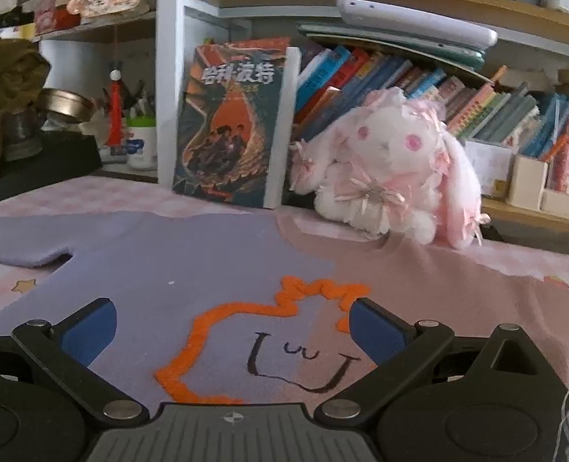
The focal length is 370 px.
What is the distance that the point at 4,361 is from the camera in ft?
0.211

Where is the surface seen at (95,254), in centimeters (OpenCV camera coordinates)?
(-16.7, 2.3, 30.0)

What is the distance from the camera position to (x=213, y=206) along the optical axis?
49.2cm

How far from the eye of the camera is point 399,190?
15.98 inches

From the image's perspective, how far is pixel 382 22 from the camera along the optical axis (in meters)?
0.416

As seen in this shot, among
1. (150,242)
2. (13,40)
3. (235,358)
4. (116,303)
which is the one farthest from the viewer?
(13,40)

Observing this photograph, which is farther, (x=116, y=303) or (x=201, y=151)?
(x=201, y=151)

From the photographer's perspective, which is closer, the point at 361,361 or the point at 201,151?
the point at 361,361

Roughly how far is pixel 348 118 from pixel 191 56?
283 mm

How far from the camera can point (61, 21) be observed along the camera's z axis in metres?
0.596

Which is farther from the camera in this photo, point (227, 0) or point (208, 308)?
point (227, 0)

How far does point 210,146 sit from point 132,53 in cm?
56.1

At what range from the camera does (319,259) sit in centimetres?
34.7

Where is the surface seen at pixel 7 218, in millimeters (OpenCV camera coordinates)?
(-350, -12, 380)

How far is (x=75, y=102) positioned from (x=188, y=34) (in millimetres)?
304

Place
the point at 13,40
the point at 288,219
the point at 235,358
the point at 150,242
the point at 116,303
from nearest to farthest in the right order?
1. the point at 235,358
2. the point at 116,303
3. the point at 150,242
4. the point at 288,219
5. the point at 13,40

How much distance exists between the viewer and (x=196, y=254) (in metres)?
0.327

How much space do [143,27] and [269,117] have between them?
0.436 m

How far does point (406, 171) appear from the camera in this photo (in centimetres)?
39.6

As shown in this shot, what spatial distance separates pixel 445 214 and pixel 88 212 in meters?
0.440

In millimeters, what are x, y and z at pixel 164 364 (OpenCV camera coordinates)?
(-67, 78, 197)

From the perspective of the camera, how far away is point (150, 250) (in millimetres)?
322

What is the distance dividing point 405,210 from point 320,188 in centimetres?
11.1
